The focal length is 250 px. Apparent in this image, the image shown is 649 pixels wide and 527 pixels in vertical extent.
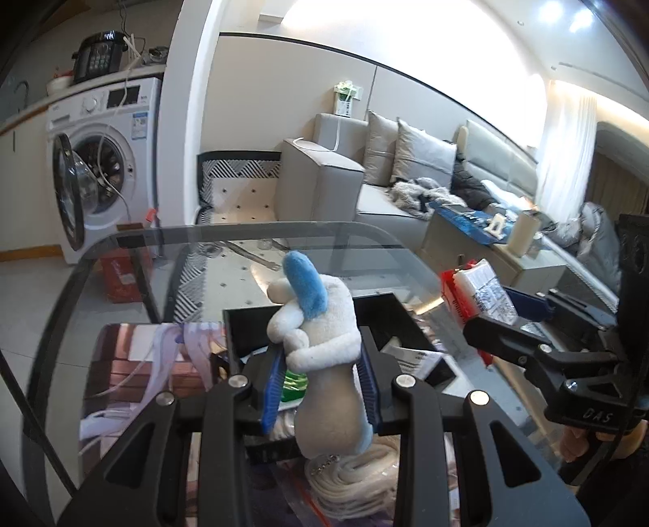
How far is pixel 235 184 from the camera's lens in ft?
4.802

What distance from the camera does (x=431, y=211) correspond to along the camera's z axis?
111.6cm

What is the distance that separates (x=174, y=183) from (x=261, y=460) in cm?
107.4

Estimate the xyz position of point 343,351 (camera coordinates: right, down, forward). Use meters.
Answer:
(0.008, 0.033, 0.097)

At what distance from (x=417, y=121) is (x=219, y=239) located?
5.847ft

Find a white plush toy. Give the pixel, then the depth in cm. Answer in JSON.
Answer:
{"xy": [325, 361], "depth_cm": 9.3}

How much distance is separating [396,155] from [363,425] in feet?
4.828

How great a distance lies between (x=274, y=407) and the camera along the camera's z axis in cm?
7.7

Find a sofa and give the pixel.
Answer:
(365, 187)

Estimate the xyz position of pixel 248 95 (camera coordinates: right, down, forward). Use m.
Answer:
(-0.445, -1.031, 1.166)

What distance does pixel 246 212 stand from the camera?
5.264ft

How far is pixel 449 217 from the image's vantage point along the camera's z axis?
76.2cm

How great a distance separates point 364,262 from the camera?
50.7 cm

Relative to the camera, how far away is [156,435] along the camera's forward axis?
0.155 feet

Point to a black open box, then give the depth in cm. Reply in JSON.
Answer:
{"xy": [384, 315], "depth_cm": 26.8}

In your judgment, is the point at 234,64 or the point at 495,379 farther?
the point at 234,64

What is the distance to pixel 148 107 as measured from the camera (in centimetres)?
61.8

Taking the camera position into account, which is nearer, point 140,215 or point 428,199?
point 140,215

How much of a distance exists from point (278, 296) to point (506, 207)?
2097mm

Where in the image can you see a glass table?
[122, 260]
